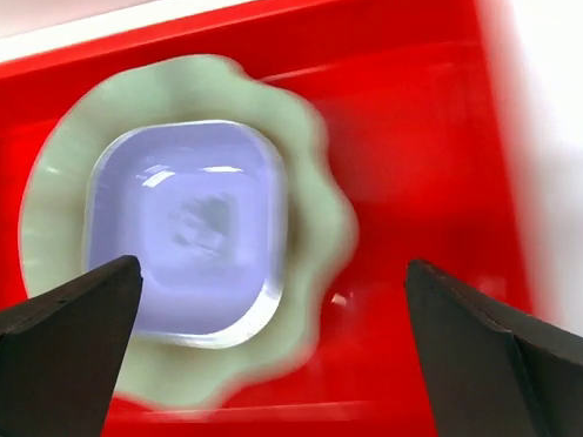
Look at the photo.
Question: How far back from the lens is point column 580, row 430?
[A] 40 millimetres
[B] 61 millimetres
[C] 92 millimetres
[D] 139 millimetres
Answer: B

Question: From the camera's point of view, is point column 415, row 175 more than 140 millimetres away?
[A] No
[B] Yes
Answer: B

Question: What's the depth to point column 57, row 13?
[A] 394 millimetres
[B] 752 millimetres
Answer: A

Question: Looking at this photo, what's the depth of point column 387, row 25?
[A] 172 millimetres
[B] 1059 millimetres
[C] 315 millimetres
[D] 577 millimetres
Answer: C

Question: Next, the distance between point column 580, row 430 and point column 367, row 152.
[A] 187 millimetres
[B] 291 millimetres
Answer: B

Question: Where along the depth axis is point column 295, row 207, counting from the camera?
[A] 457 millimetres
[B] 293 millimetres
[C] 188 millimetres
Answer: B

